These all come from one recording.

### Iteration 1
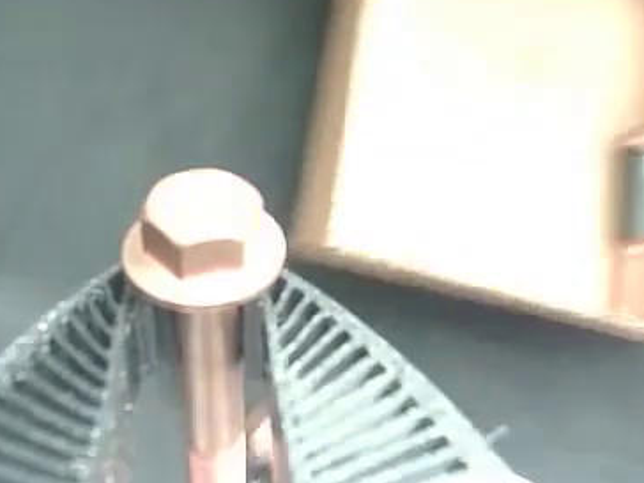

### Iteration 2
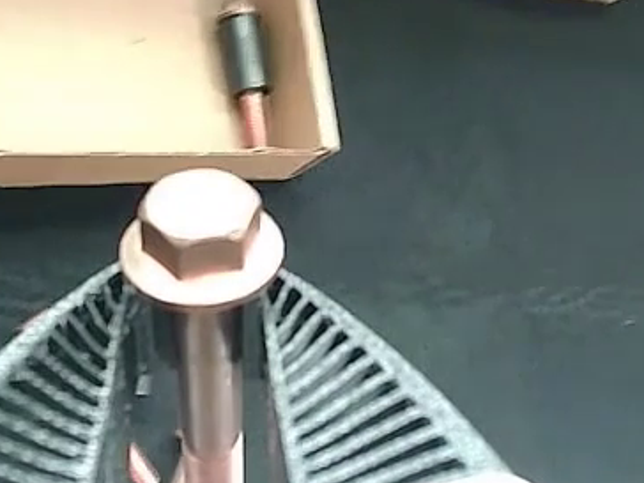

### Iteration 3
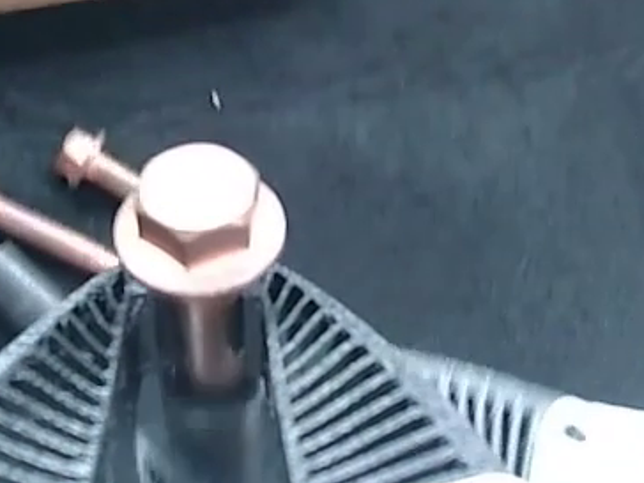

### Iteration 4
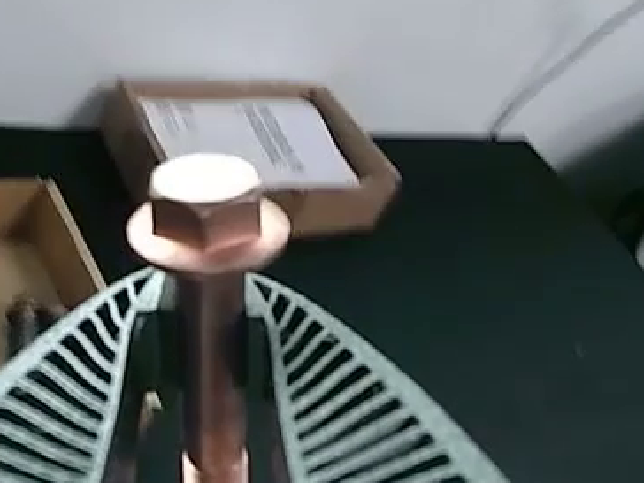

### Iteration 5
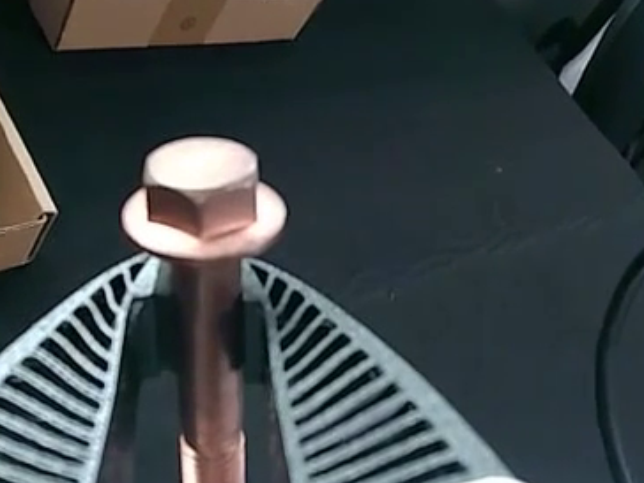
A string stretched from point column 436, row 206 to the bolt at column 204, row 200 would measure 46.3 cm.
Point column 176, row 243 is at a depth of 10.6 cm.
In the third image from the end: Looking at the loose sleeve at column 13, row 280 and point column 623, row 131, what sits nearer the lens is the loose sleeve at column 13, row 280.
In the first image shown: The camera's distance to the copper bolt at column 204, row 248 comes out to 10.7 cm.
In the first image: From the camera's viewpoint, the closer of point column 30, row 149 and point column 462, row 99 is point column 30, row 149.
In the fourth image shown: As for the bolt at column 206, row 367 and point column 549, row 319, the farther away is point column 549, row 319.
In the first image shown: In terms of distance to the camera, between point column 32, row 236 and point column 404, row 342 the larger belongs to point column 404, row 342.
